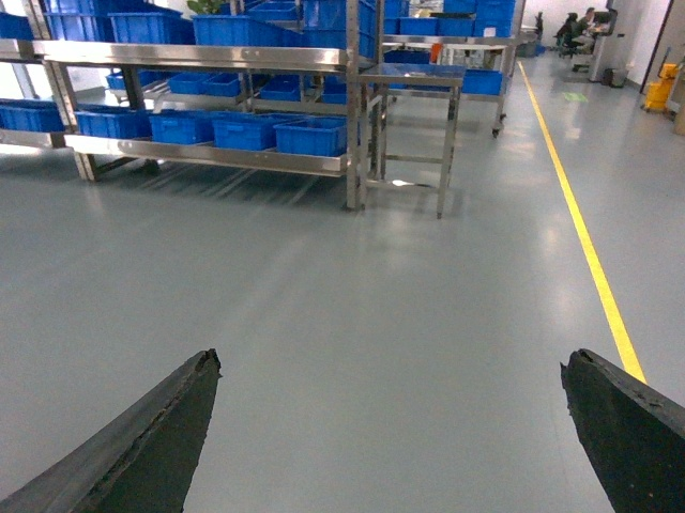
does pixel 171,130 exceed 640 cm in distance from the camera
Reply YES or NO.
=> NO
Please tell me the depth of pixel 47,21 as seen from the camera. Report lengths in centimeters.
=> That's 260.4 cm.
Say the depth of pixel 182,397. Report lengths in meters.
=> 0.081 m from the camera.
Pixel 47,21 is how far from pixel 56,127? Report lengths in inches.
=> Somewhere around 25.3 in.
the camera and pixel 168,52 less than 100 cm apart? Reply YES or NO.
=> NO
